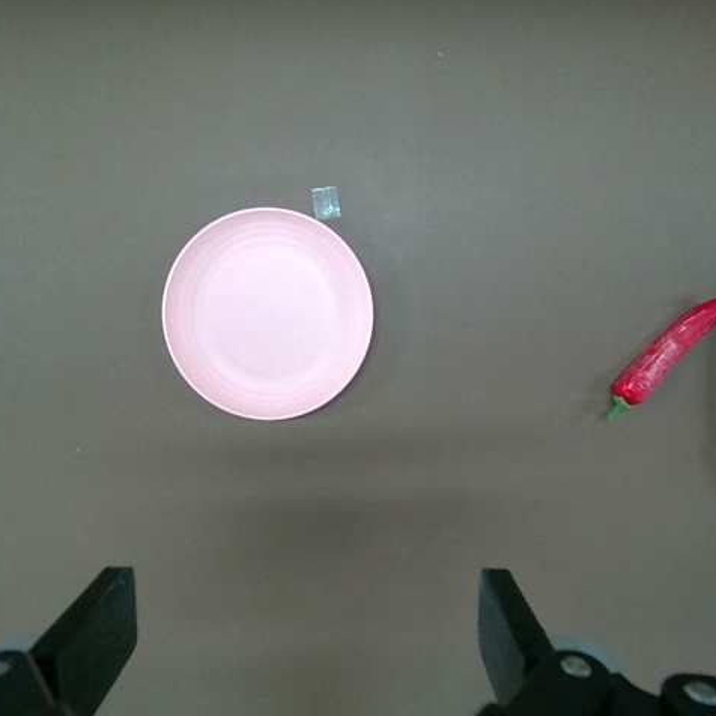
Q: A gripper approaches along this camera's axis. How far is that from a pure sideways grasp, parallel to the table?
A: 85 degrees
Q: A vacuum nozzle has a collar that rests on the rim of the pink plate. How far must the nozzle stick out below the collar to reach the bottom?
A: 18 millimeters
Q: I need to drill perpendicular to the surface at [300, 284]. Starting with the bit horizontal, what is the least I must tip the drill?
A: 88 degrees
